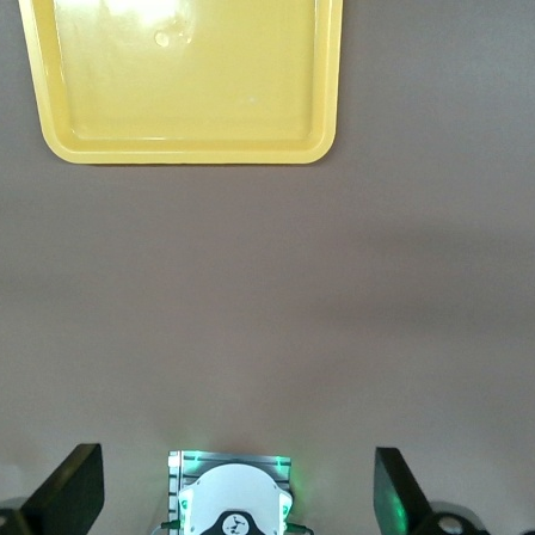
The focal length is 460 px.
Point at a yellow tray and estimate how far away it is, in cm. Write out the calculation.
Location: (186, 153)
Edge pixels: (32, 82), (338, 82)
Apparent size = 338 - 32 = 306 px
Actual size ≈ 33.6 cm
Distance from the camera = focal length * actual size / apparent size = 460 * 33.6 / 306 = 50.5 cm
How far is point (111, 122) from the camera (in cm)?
54.5
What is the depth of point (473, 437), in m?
0.745
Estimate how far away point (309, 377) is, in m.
0.691
